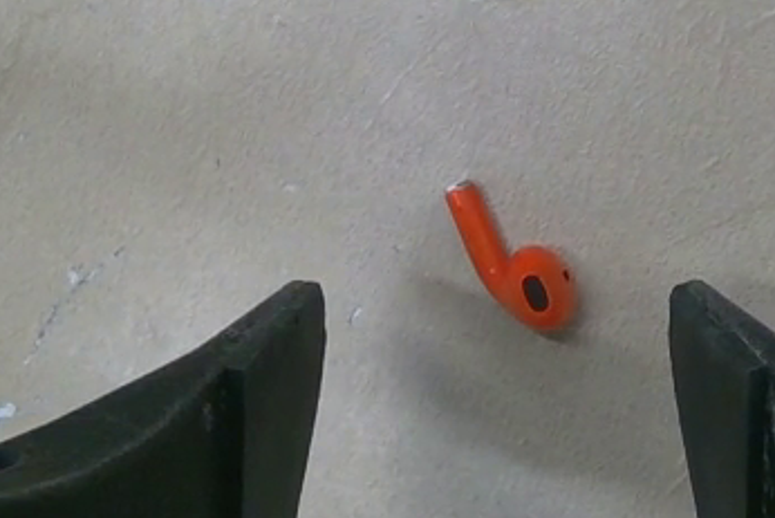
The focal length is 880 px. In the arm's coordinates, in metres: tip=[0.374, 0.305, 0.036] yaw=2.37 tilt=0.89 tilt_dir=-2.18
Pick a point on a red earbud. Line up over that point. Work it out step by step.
Red earbud: at (529, 279)
Where the gripper would land: (505, 294)
Offset right in the picture ≈ 0.006 m
Offset up in the picture ≈ 0.003 m
Picture right, in the arm's axes = (cos(yaw), sin(yaw)) = (cos(2.37), sin(2.37)) = (-0.717, 0.697)
Picture up, in the arm's axes = (-sin(yaw), cos(yaw)) = (-0.697, -0.717)
Move = offset right × picture right + offset up × picture up = 0.006 × (-0.717, 0.697) + 0.003 × (-0.697, -0.717) = (-0.006, 0.002) m
Target = tip + move = (0.374, 0.305) + (-0.006, 0.002) = (0.368, 0.307) m
Length of the move = √((-0.006)² + 0.002²) = 0.006 m
Lined up already (within 0.02 m)? 0.006 < 0.02, so yes
